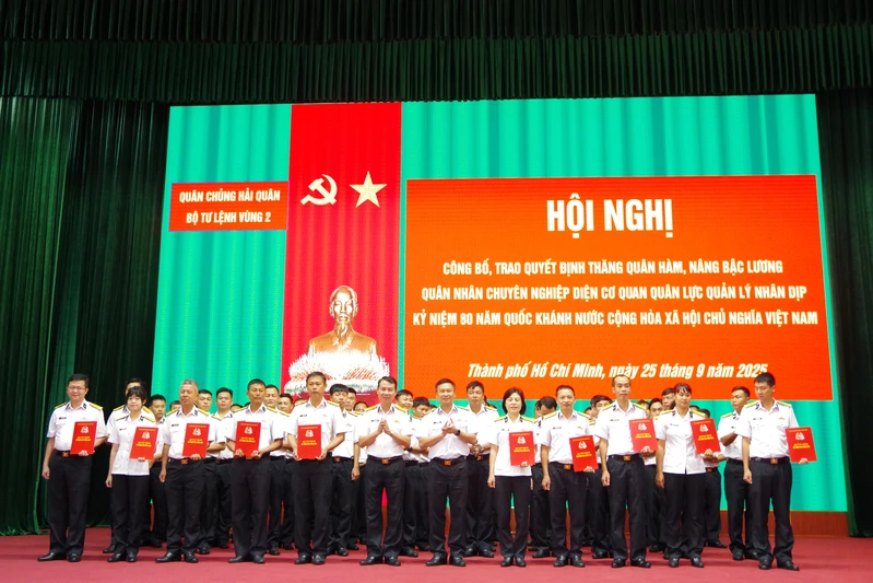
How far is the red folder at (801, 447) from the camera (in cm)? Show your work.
Edges: (798, 427), (804, 463)
Real size ≈ 33.5 cm
Apparent size = sqrt((804 - 798)^2 + (463 - 427)^2) = 36 px
Focal length ≈ 870 px
Depth = focal length * real size / apparent size = 870 * 33.5 / 36 = 809.6 cm
